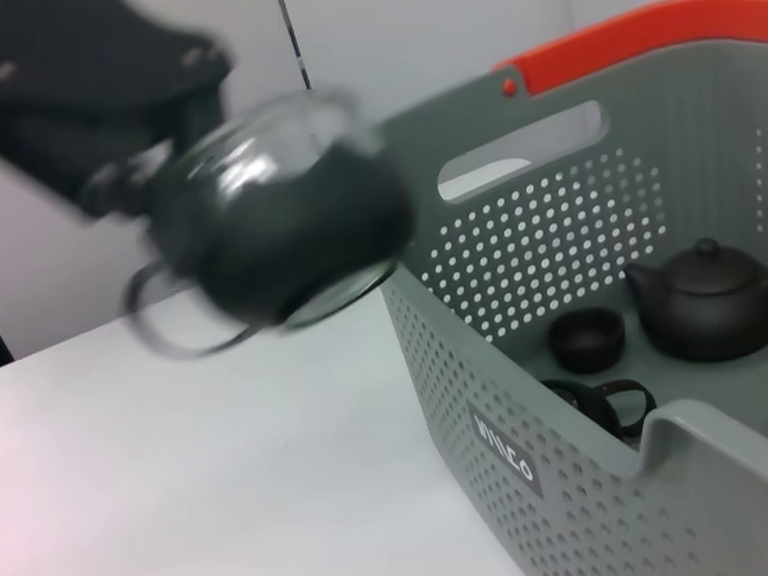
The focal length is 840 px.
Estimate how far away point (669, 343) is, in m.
0.517
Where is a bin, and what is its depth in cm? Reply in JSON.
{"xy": [711, 453], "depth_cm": 19.9}
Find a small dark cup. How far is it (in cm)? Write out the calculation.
Pixel: (586, 338)
Edge pixels: (548, 340), (625, 340)
Size in the image = 625 − 548 = 77 px
Actual size ≈ 4.7 cm
Distance from the camera = focal length × actual size / size in the image = 840 × 4.7 / 77 = 51.3 cm
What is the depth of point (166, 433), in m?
0.606
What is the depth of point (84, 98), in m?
0.313
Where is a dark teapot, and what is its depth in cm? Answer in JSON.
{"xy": [711, 299], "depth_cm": 49.1}
